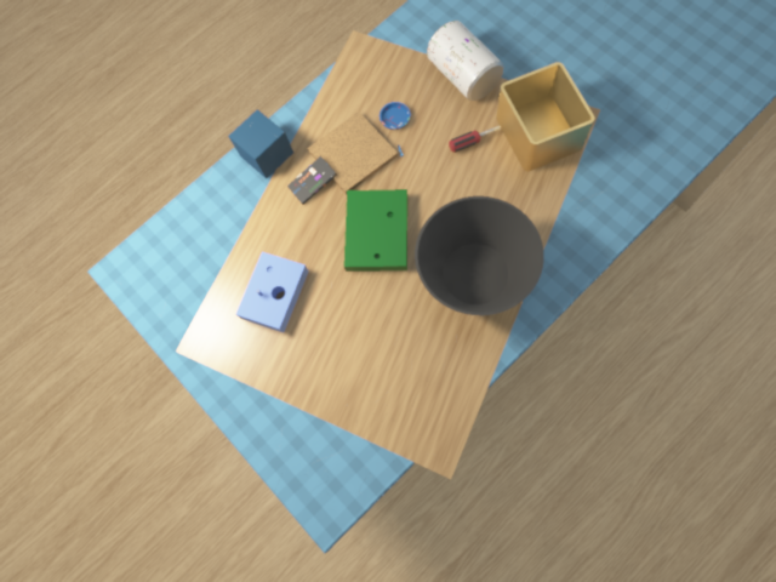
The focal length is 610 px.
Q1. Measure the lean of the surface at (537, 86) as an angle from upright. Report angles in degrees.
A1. 0 degrees

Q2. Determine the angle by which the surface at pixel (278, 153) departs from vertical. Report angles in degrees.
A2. 0 degrees

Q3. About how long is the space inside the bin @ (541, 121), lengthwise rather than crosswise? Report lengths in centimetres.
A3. 10.5 cm

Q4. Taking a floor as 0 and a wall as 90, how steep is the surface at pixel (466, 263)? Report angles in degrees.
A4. 0 degrees

